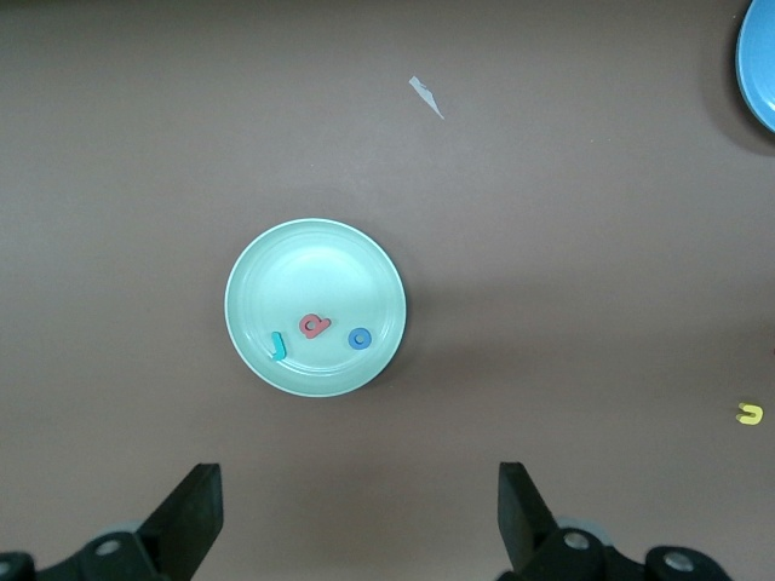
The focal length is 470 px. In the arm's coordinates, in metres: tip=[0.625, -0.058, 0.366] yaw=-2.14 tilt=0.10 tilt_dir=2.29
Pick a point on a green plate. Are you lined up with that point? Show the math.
Green plate: at (313, 266)
Going straight down, the gripper lands at: (390, 292)
Offset right in the image ≈ -0.086 m
Offset up in the image ≈ 0.029 m
Image right, in the arm's axes = (cos(yaw), sin(yaw)) = (cos(-2.14), sin(-2.14)) = (-0.539, -0.842)
Image up, in the arm's axes = (-sin(yaw), cos(yaw)) = (0.842, -0.539)
Move = offset right × image right + offset up × image up = -0.086 × (-0.539, -0.842) + 0.029 × (0.842, -0.539) = (0.071, 0.057) m
New position = tip + move = (0.625, -0.058) + (0.071, 0.057) = (0.696, -0.001) m
Length of the move = √(0.071² + 0.057²) = 0.091 m
Lined up (within 0.02 m)? 0.091 ≥ 0.02, so no
